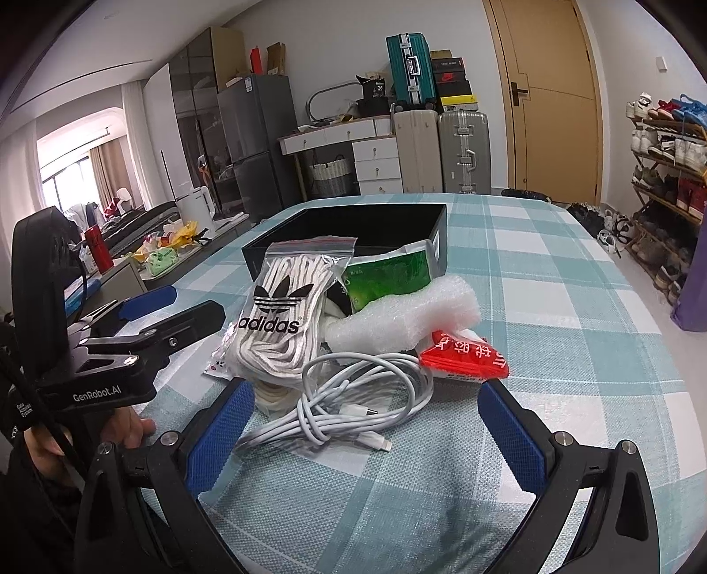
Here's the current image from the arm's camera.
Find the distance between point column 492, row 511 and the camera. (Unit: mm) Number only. 97
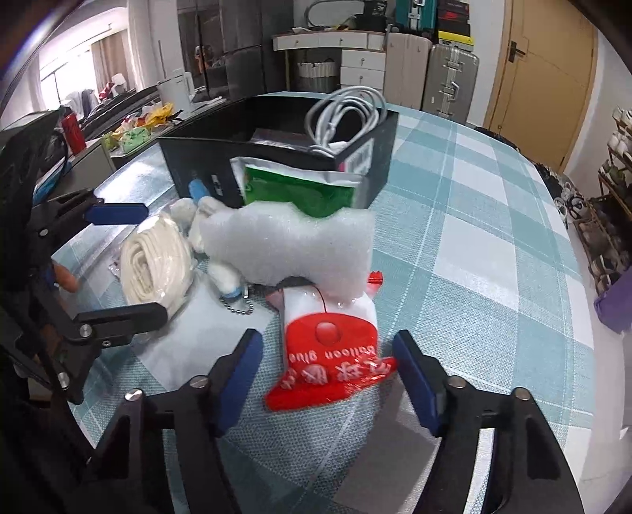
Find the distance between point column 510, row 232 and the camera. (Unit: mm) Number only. 187
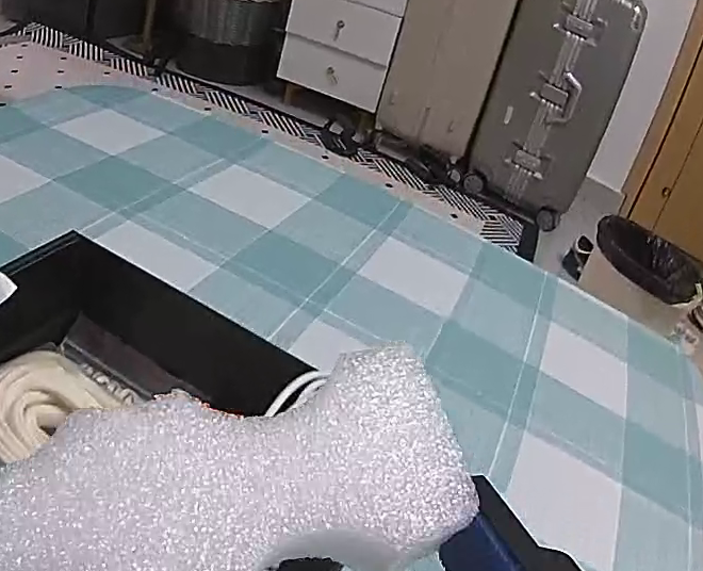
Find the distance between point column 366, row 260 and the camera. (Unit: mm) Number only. 492
